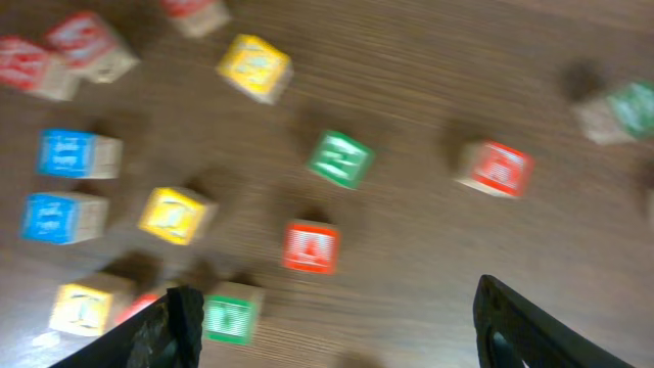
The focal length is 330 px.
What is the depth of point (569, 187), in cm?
25.9
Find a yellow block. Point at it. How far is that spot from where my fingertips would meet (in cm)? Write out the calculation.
Where the fingertips would meet: at (324, 302), depth ≈ 9.5 cm
Yellow block: at (174, 214), depth ≈ 22.2 cm
Ahead = object depth - fingertip depth = 22.2 - 9.5 = 12.7 cm
Right of the fingertips ≈ -10.2 cm
Down from the fingertips ≈ -1.4 cm
Straight-line distance = sqrt(ahead^2 + right^2 + down^2) = sqrt(12.7^2 + (-10.2)^2 + (-1.4)^2) = 16.3 cm
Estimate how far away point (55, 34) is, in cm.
22.0
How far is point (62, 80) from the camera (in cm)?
23.8
